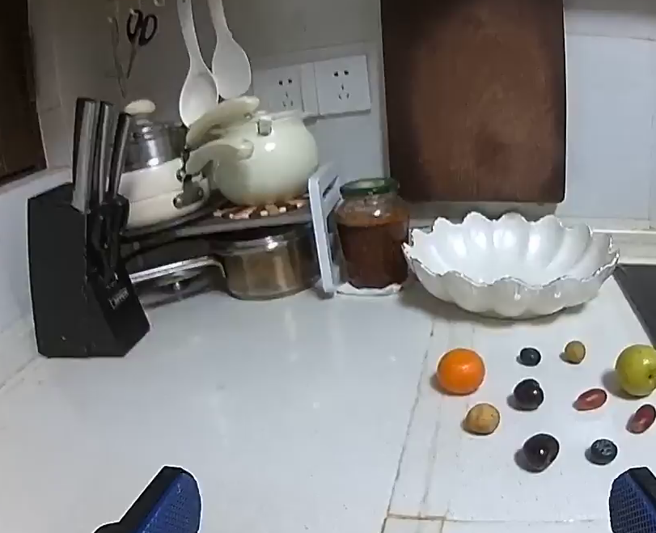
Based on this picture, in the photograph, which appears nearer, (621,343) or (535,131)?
(621,343)

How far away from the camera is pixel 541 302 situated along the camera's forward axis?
1.691 ft

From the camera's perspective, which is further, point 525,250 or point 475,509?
point 525,250

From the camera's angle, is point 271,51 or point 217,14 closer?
point 217,14

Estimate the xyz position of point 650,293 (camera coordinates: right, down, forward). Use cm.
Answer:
(42.8, 2.6, 56.5)

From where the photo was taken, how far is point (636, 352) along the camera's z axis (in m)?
0.38

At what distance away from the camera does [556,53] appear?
0.62 meters

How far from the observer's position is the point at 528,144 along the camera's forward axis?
681 mm

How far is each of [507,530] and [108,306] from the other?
538 mm

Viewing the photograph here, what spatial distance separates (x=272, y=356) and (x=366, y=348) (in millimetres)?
111

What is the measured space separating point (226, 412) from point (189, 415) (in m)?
0.04

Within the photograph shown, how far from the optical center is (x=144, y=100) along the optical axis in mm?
717

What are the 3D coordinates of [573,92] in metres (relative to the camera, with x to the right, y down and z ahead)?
(0.360, -0.277, 0.660)

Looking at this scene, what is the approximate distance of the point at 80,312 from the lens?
1.976 feet

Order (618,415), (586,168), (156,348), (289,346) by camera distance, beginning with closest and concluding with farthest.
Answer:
1. (618,415)
2. (289,346)
3. (156,348)
4. (586,168)

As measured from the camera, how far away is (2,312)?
0.63m

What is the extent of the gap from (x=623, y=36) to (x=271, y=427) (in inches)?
28.38

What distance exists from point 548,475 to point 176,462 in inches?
12.42

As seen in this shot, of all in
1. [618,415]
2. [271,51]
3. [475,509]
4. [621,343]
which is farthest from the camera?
[271,51]

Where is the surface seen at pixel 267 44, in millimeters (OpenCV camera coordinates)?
(-110, -371, 770)

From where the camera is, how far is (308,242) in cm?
71.9

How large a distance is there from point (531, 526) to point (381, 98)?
64.5 centimetres

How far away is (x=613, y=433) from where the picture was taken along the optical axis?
34.9 cm
